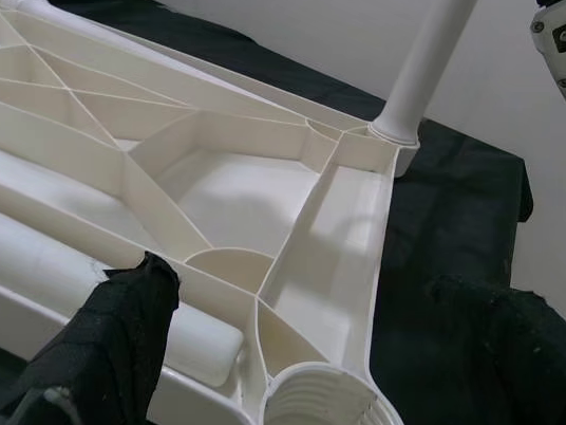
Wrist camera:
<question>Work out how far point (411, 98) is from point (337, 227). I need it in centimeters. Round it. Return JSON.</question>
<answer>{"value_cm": 22}</answer>
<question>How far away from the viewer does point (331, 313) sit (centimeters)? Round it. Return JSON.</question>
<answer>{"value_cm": 23}</answer>
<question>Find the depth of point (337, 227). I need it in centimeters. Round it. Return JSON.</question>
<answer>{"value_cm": 30}</answer>
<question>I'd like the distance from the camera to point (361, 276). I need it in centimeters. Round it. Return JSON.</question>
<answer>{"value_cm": 26}</answer>
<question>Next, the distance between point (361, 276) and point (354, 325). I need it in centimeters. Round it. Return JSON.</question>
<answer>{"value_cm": 5}</answer>
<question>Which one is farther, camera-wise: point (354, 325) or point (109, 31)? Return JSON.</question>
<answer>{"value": "point (109, 31)"}</answer>
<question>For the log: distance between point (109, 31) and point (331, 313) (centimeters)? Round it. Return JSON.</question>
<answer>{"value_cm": 37}</answer>
